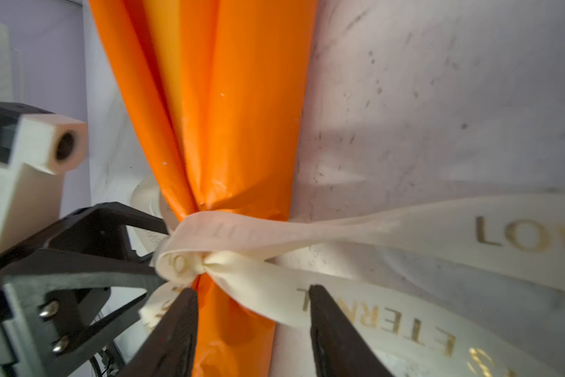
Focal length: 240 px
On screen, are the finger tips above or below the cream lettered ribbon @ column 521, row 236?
below
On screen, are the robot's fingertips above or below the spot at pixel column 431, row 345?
above
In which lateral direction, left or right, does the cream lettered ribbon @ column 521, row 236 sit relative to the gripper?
right
